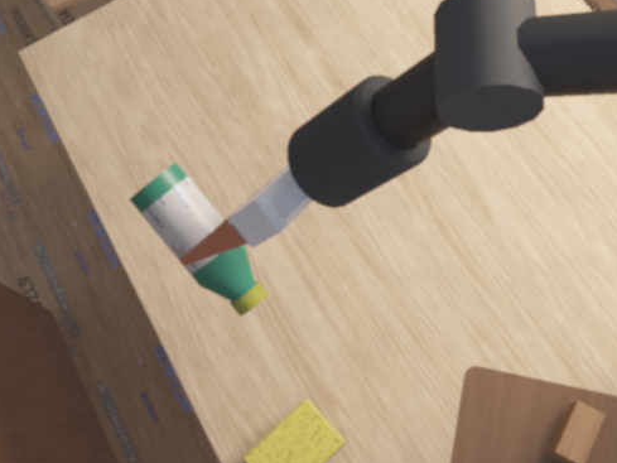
[request] For this photo, is pixel 172,197 or the block at pixel 575,434 closer to the camera?
[reply] pixel 172,197
[request] Which sits in front relative to the camera, the sponge at pixel 293,451 or the bottle at pixel 187,227?
[reply] the bottle
[request] closest to cam between pixel 559,429 and pixel 88,67?
[reply] pixel 559,429
